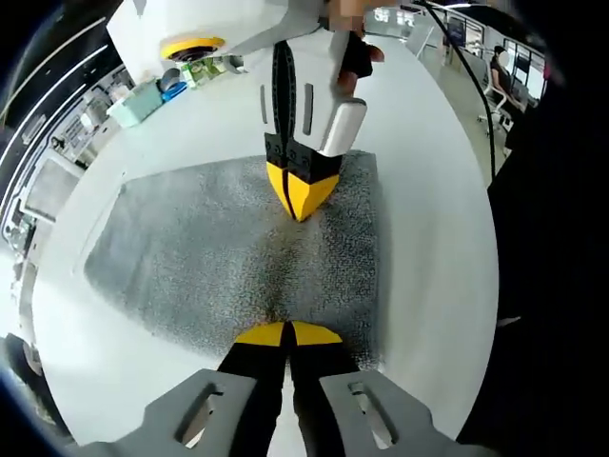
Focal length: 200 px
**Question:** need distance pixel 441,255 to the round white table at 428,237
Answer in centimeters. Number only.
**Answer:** 1.9

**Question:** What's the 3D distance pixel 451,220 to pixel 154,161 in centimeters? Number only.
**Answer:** 43.1

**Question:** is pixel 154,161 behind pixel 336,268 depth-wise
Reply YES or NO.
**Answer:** YES

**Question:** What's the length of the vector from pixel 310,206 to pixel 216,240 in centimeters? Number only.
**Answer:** 8.6

